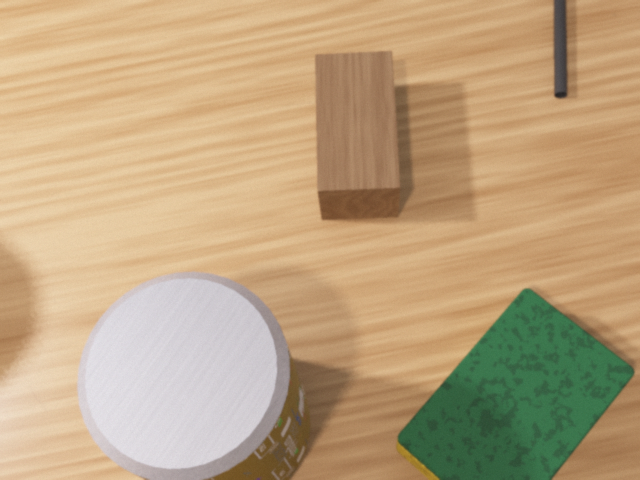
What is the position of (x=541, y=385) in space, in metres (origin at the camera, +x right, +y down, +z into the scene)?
(0.094, 0.062, 0.365)

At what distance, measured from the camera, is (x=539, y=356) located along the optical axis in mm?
370

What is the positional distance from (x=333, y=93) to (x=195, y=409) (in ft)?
0.62

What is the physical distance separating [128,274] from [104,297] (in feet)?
0.05

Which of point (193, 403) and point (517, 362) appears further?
point (517, 362)

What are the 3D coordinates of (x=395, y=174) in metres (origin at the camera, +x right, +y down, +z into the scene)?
(0.035, -0.030, 0.401)

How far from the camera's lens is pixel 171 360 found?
0.971ft

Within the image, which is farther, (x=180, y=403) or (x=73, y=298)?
(x=73, y=298)

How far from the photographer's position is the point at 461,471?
35.4 centimetres

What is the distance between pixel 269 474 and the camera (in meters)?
0.34

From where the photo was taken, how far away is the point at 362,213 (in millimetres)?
425

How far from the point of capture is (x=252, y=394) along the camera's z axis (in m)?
0.29

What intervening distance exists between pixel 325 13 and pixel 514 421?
247 millimetres

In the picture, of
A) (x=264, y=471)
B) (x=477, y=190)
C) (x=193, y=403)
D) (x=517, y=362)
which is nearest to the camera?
(x=193, y=403)

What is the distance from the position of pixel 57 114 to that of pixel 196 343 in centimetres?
22.0

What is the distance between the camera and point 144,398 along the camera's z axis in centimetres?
29.1

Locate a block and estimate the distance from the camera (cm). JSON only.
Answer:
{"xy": [356, 136], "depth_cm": 41.0}

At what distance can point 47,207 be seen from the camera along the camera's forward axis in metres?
0.44
